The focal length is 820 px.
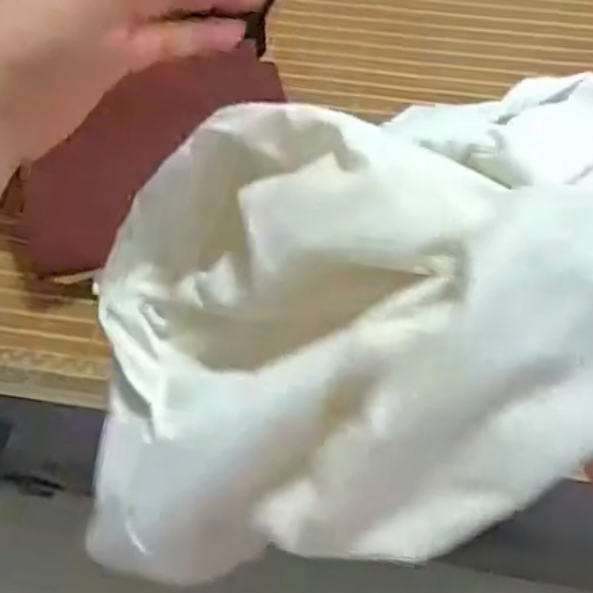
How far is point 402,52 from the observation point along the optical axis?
1041mm

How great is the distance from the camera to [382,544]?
1.112 feet

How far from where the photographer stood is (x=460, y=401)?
12.59 inches

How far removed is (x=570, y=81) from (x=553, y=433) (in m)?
0.154

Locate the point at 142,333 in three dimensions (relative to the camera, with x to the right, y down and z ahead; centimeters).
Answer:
(-7.5, 1.7, 41.4)

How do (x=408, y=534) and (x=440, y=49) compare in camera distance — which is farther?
(x=440, y=49)

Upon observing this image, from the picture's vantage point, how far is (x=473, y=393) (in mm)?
319

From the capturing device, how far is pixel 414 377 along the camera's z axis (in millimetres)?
315

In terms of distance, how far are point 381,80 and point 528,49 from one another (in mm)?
190

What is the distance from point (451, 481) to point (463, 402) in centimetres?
3.3

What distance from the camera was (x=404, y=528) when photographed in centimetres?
33.6

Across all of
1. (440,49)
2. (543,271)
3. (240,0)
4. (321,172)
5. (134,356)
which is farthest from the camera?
(440,49)

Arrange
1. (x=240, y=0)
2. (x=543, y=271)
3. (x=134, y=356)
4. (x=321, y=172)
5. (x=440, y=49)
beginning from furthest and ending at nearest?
(x=440, y=49)
(x=134, y=356)
(x=240, y=0)
(x=321, y=172)
(x=543, y=271)

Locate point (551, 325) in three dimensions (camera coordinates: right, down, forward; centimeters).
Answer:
(9.5, 1.0, 30.8)

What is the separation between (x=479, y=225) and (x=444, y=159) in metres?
0.031

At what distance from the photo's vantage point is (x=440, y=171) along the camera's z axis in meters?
0.311

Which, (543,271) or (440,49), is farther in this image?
(440,49)

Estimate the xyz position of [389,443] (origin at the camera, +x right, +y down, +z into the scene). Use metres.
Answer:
(0.036, 0.055, 0.322)

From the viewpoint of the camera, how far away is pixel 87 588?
815mm

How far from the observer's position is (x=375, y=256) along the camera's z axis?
325 millimetres

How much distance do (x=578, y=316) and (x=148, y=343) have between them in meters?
0.208

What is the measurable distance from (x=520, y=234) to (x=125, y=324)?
0.675 feet
